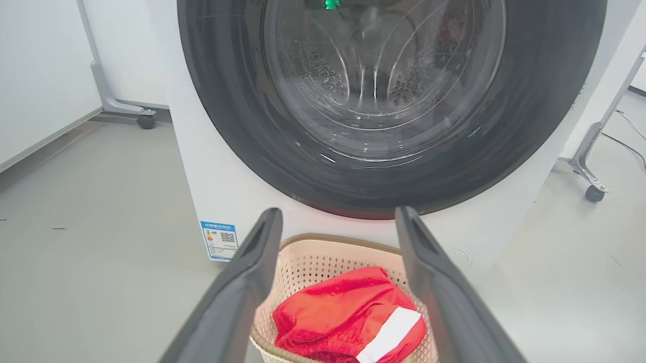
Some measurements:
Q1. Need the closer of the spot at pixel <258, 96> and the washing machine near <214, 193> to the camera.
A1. the spot at pixel <258, 96>

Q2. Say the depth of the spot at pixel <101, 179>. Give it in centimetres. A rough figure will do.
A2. 80 centimetres

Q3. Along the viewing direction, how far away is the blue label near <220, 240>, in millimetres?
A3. 542 millimetres

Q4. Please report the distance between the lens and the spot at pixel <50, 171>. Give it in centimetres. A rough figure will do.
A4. 79 centimetres

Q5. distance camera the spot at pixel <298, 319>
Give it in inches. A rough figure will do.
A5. 17 inches

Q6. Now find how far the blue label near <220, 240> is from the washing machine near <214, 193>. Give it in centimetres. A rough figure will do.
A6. 11 centimetres

